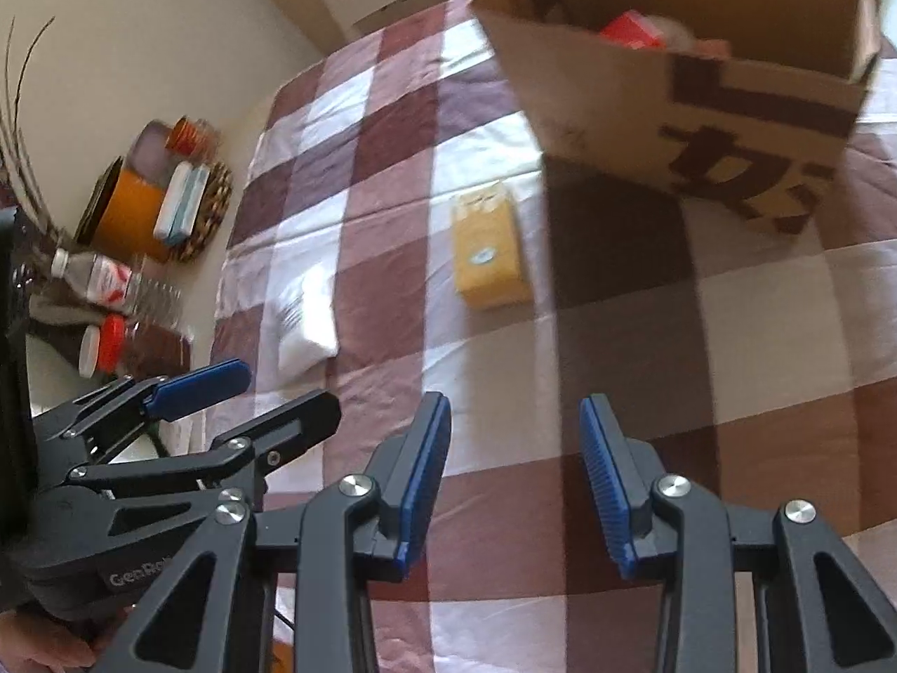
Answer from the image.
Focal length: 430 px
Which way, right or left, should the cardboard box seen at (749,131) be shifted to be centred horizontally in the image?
Left.

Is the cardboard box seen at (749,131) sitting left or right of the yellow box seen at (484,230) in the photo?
Right.

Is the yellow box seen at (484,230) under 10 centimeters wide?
Yes.

